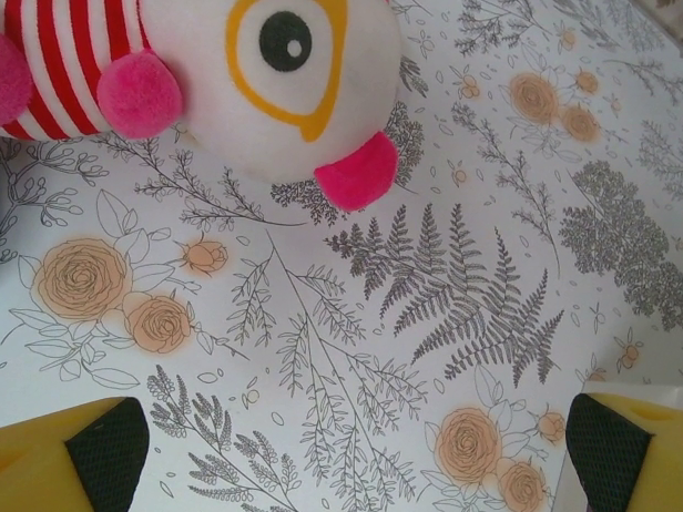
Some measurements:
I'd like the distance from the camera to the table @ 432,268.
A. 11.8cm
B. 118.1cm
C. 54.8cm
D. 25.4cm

D

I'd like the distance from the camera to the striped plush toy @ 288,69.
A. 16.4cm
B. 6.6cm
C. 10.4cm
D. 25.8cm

A

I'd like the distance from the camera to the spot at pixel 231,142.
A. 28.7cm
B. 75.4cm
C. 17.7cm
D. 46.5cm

C

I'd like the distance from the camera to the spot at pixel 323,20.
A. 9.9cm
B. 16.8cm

B

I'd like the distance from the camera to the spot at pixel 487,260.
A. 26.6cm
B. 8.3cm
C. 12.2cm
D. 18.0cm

A

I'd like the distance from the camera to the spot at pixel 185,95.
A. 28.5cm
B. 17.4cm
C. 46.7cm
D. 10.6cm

B

